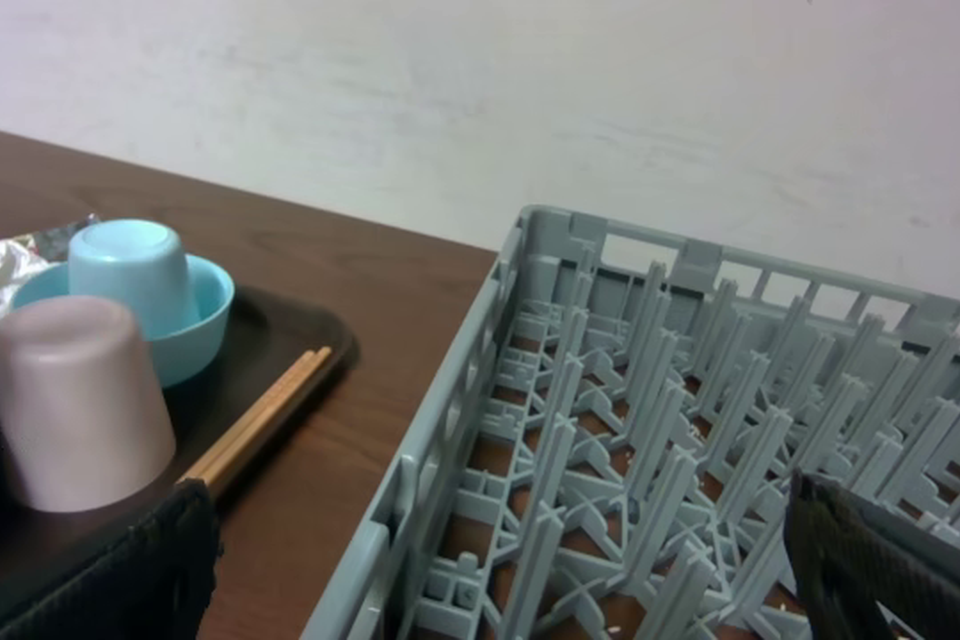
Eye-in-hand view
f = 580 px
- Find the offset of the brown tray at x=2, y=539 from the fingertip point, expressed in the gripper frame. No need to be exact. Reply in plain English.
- You'd move 22 centimetres left, 12 centimetres down and 12 centimetres forward.
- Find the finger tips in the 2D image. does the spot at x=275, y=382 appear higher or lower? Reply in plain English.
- The spot at x=275, y=382 is higher in the 2D image.
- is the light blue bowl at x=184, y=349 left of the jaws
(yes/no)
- Yes
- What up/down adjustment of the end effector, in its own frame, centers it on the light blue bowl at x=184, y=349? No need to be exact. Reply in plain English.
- The gripper's vertical error to the light blue bowl at x=184, y=349, expressed in its own frame, is 9 centimetres down.
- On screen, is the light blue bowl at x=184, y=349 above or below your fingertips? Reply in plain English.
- In the shot, the light blue bowl at x=184, y=349 is above the fingertips.
